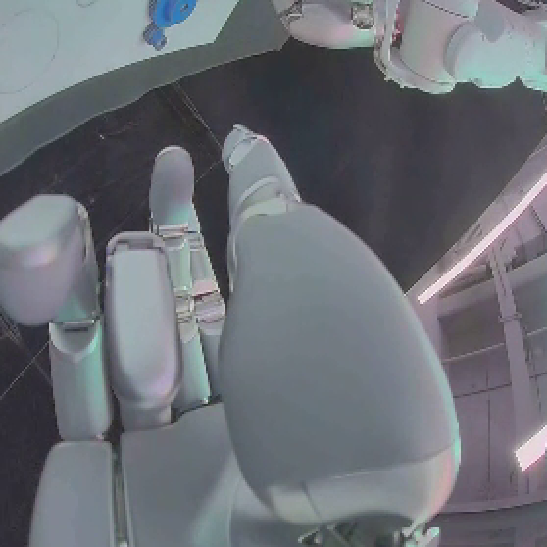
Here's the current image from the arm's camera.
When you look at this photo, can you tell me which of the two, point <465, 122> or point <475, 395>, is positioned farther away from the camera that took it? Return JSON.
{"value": "point <475, 395>"}

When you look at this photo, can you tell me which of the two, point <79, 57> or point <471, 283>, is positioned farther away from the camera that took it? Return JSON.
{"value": "point <471, 283>"}

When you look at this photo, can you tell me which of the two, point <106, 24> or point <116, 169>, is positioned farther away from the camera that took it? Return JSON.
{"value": "point <116, 169>"}

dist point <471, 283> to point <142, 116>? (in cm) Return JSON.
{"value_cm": 312.9}

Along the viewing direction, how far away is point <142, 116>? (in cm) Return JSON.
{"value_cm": 75.5}

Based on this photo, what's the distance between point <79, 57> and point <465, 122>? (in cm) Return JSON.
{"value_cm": 129.1}

